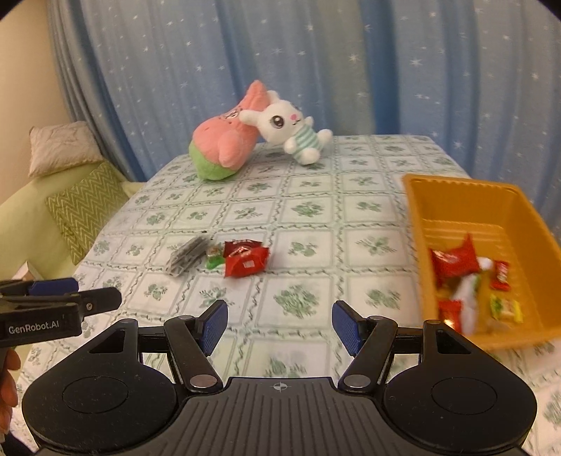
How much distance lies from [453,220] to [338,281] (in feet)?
0.705

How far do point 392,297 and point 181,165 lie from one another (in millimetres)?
665

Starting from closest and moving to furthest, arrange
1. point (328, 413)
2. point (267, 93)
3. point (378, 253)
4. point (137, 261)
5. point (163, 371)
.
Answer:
point (328, 413)
point (163, 371)
point (378, 253)
point (137, 261)
point (267, 93)

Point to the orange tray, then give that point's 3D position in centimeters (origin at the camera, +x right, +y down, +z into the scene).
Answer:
[417, 210], at (16.2, -3.7, 27.8)

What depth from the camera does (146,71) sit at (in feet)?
2.739

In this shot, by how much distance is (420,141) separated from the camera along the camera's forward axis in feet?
1.927

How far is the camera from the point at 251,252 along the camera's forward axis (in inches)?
13.04

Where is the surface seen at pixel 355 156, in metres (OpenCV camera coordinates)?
(0.171, -0.195, 0.555)

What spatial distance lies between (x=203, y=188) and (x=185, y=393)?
54.2cm

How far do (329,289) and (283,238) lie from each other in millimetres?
114

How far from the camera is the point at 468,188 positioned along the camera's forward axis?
30.9 cm

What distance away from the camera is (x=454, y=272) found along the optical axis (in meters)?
0.239

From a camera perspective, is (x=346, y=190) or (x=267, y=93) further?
(x=267, y=93)

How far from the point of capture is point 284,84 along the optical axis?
2.346 feet

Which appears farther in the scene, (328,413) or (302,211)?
(302,211)

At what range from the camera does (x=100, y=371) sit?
0.052 metres

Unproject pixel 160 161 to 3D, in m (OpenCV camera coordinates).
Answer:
(-0.605, -0.409, 1.191)

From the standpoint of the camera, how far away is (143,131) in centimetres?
109.2
